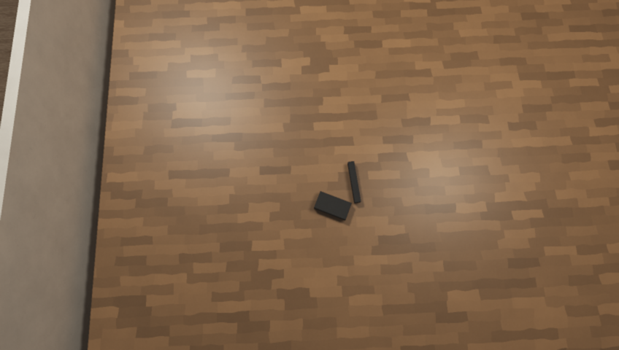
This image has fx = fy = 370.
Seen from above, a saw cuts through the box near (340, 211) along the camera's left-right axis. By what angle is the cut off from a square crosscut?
Approximately 70 degrees.

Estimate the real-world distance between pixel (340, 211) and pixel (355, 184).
Approximately 6.6 centimeters.

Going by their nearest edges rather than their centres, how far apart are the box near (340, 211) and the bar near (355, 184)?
Approximately 0.7 centimeters.

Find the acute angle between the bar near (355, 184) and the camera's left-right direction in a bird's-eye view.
Approximately 82 degrees.

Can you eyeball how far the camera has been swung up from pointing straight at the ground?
Approximately 13 degrees.

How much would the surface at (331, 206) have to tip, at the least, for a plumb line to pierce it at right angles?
Approximately 0 degrees.

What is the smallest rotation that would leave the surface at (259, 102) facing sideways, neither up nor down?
Approximately 90 degrees.

